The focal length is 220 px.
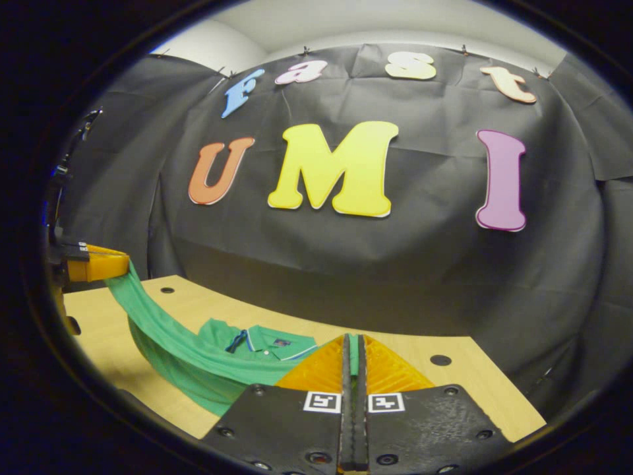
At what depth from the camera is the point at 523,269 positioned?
1.145 feet

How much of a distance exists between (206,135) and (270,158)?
466mm

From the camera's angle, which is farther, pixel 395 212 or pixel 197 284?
pixel 197 284

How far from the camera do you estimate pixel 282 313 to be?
2.066 feet

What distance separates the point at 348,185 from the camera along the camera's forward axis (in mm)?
544

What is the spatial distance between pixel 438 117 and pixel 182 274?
113.9cm

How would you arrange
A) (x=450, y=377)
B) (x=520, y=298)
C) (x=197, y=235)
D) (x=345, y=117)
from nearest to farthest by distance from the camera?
1. (x=450, y=377)
2. (x=520, y=298)
3. (x=345, y=117)
4. (x=197, y=235)

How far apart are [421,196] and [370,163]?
17.3 centimetres

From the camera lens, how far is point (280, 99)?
685 mm

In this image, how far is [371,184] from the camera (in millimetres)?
520

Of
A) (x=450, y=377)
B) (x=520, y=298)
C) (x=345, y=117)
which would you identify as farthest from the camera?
(x=345, y=117)

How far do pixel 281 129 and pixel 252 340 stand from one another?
741mm

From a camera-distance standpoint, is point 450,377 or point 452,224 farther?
point 452,224

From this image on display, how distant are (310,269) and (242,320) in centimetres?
26.9

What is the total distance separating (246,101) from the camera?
73.6 centimetres

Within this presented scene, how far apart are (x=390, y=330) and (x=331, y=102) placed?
862 millimetres

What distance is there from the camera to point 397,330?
0.52 meters

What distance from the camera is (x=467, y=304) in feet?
1.42

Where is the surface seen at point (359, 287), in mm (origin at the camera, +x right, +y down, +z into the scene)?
(109, 151, 531)

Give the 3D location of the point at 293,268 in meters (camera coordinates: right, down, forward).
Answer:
(-0.066, 0.099, 0.586)

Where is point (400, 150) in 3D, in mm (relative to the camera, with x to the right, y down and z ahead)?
(217, -273, 496)

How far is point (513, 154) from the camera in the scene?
0.34 metres

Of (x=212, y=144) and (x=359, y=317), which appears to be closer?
(x=359, y=317)
